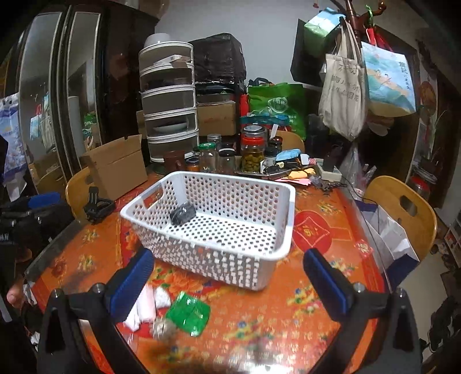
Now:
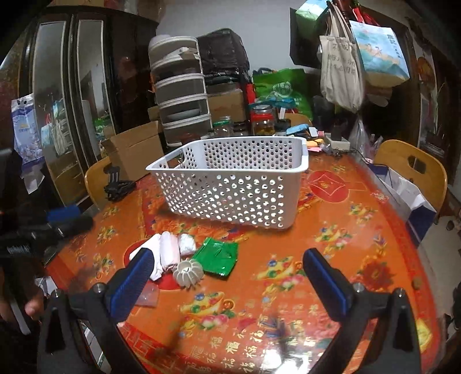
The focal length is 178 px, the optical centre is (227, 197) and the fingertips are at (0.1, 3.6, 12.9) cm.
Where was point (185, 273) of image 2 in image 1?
[159, 334]
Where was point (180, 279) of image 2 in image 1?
[156, 337]
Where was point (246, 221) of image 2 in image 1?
[220, 279]
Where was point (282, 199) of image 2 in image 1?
[257, 272]
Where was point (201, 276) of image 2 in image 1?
[175, 331]
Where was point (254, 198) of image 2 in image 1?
[229, 268]
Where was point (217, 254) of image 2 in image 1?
[190, 313]
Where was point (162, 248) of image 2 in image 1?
[139, 302]
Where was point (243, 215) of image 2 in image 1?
[218, 276]
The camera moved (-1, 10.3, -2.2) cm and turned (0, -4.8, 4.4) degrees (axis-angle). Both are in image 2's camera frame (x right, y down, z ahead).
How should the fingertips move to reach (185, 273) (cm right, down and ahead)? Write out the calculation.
Match in image 1: (159, 334)
Lens distortion: too large to triangulate
Depth by eye ≈ 21.7 cm
Right of the camera ≈ -5.7 cm
Down from the camera ≈ 10.2 cm
From the fingertips = (right, down, depth) − fingertips = (-5.7, 10.2, 21.7) − (0.1, 3.6, 12.9) = (-5.8, 6.6, 8.8) cm
Is that point where the fingertips would close? no
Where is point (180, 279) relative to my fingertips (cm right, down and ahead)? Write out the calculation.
Match in image 1: (156, 337)
Lens distortion: too large to triangulate
Depth by eye ≈ 21.7 cm
Right of the camera ≈ -6.4 cm
Down from the camera ≈ 11.2 cm
From the fingertips = (right, down, depth) − fingertips = (-6.4, 11.2, 21.7) − (0.1, 3.6, 12.9) = (-6.5, 7.6, 8.8) cm
Is that point where the fingertips would close? no
